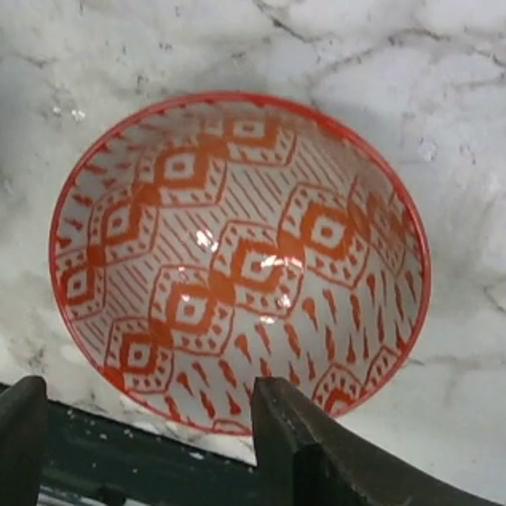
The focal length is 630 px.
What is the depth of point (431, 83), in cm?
20.5
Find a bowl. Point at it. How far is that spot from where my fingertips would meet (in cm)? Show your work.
Where the fingertips would meet: at (149, 386), depth ≈ 14.9 cm
Bowl: at (237, 241), depth ≈ 23.6 cm
Forward = object depth − fingertip depth = 23.6 − 14.9 = 8.7 cm
Right of the fingertips ≈ 2.9 cm
Down from the fingertips ≈ -4.4 cm
Distance = √(forward² + right² + down²) = √(8.7² + 2.9² + (-4.4)²) = 10.2 cm
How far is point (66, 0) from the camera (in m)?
0.22
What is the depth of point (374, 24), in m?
0.20
